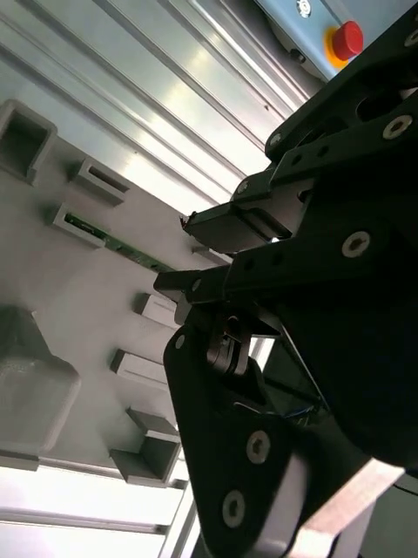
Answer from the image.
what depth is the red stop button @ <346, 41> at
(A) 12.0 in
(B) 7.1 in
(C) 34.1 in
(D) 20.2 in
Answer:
A
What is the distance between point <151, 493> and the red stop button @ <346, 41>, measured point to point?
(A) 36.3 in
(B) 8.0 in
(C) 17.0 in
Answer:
C
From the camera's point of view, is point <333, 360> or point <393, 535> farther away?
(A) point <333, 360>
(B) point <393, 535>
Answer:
B
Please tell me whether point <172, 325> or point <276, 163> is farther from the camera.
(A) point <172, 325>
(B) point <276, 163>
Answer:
A
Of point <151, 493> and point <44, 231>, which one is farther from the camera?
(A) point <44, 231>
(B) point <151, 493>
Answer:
B
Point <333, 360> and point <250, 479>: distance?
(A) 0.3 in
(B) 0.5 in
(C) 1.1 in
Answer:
C
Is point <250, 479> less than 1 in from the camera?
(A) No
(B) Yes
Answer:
A
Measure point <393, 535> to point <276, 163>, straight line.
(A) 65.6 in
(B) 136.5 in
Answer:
A
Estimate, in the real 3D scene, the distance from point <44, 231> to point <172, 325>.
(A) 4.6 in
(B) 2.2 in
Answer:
A
